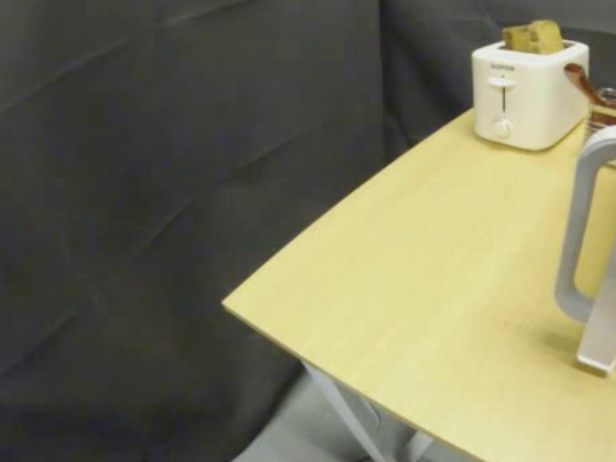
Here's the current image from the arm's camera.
1. what is distance between the wooden table near (x=461, y=265) and the white toaster near (x=528, y=86)
Tell me briefly.
It comes to 31.6cm.
2. what is distance between the surface at (x=583, y=112) and the surface at (x=253, y=251)
Tell me briefly.
It comes to 71.3cm.
3. what is distance between the surface at (x=253, y=259) and the surface at (x=271, y=411)
Tell me briefly.
It comes to 58.9cm.
